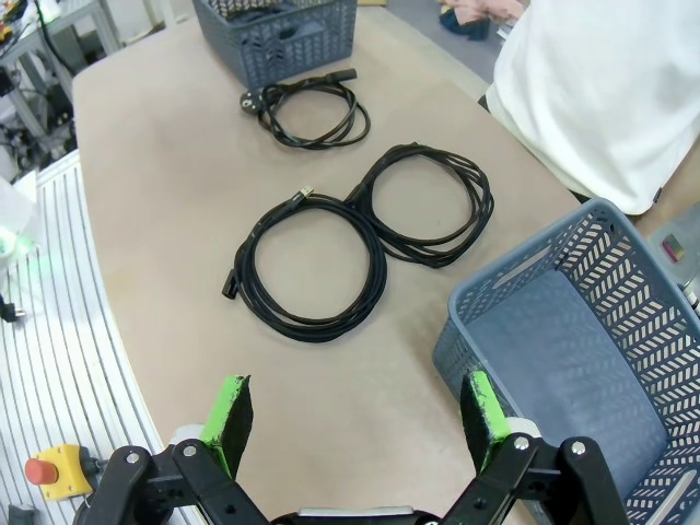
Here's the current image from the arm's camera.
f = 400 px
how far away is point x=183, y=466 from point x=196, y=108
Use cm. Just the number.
60.7
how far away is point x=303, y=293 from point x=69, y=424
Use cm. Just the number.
44.3
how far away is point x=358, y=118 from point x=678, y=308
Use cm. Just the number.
48.1
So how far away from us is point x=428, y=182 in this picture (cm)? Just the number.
49.5
